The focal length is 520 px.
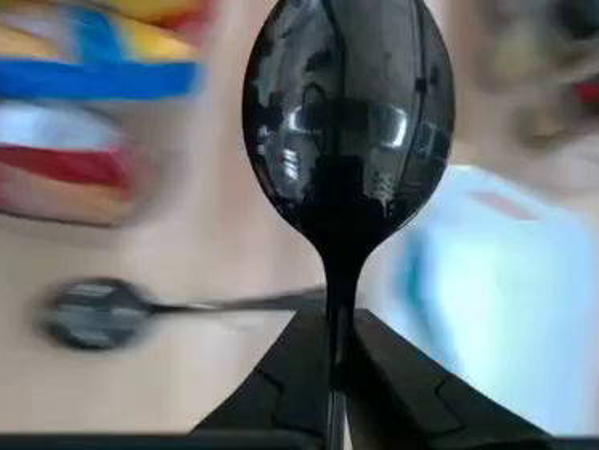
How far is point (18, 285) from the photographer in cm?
29.8

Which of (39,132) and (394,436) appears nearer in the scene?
(394,436)

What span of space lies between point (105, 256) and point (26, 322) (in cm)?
5.8

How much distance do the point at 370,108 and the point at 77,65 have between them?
183 millimetres

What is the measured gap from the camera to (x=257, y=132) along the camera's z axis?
0.098 meters

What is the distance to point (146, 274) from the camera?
326 mm

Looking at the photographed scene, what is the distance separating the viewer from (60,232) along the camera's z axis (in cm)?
31.3

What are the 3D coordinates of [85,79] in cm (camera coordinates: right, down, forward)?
(-9.5, -6.4, 23.0)

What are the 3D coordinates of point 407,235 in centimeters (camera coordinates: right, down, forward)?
(8.2, 0.8, 40.0)

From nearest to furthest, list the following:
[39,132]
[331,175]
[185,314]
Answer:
[331,175], [39,132], [185,314]

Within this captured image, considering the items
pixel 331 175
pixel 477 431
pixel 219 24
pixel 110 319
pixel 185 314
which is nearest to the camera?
pixel 477 431

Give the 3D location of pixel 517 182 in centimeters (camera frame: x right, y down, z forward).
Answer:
(18.9, -3.7, 45.6)

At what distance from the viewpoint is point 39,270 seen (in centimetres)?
30.4

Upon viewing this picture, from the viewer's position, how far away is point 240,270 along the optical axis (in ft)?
1.143

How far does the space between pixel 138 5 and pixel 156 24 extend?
17mm

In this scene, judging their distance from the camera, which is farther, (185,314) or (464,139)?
(464,139)

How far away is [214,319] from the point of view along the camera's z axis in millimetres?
335

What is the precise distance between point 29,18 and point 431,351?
0.321 meters

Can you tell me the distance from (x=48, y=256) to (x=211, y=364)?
0.118 meters

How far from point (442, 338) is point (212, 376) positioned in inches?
6.84

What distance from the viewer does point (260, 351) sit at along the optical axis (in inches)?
13.42

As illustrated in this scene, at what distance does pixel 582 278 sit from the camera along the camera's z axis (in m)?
0.457

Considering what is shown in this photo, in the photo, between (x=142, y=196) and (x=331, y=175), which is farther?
(x=142, y=196)
